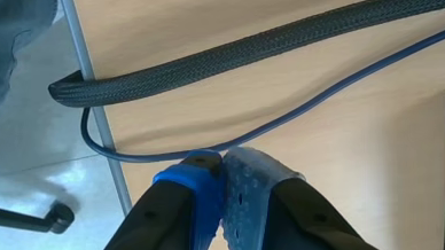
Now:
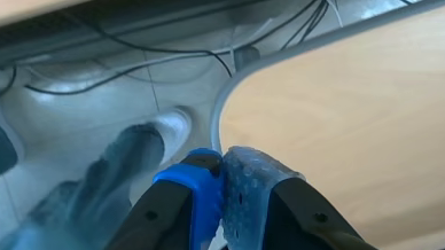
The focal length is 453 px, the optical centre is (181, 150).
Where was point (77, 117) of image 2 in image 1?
out of view
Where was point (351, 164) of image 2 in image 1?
out of view
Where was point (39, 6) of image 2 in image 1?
out of view
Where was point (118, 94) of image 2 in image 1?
out of view
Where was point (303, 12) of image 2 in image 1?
out of view
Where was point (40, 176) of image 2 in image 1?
out of view
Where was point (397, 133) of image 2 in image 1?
out of view
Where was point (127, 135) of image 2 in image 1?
out of view
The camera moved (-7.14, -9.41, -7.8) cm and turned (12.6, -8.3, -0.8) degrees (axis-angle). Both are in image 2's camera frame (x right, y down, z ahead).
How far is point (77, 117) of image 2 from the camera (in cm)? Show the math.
In image 1: out of view, so can't triangulate
Depth by eye ≈ 115.6 cm
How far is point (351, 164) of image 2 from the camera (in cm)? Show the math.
In image 1: out of view, so can't triangulate
Depth by eye ≈ 34.8 cm
